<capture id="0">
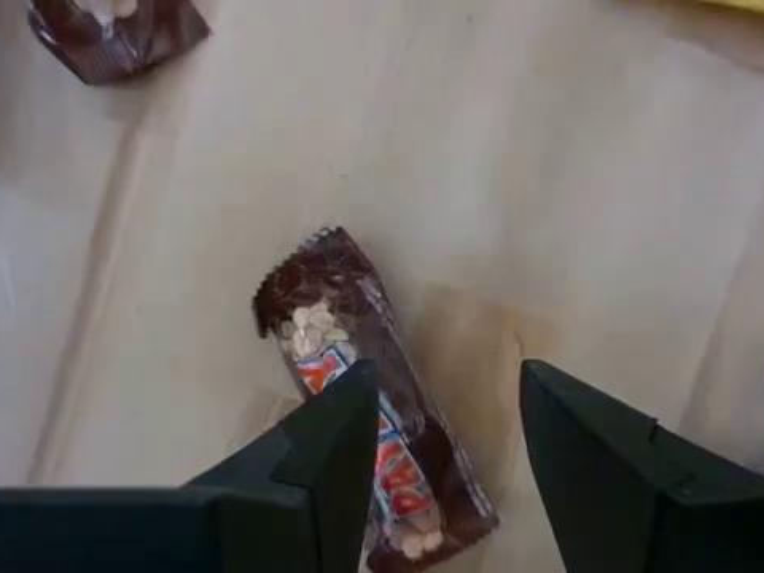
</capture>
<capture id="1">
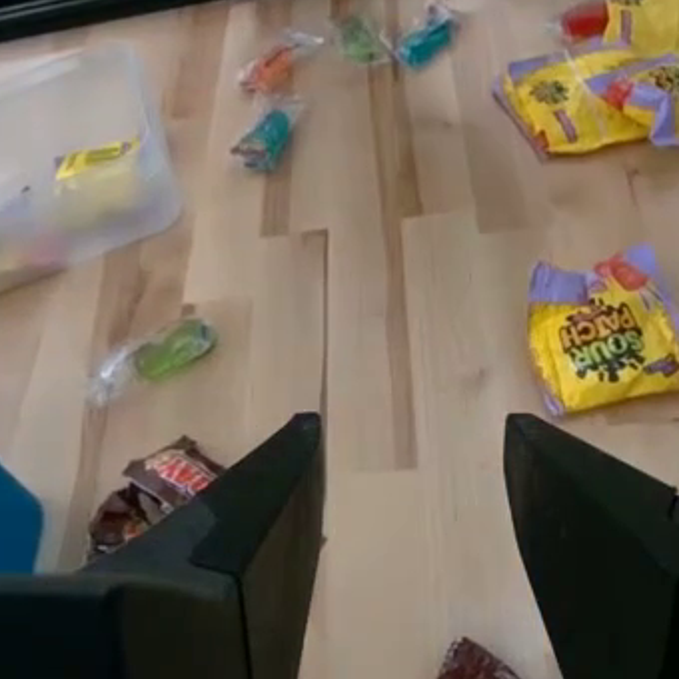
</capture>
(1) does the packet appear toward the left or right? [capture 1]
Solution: right
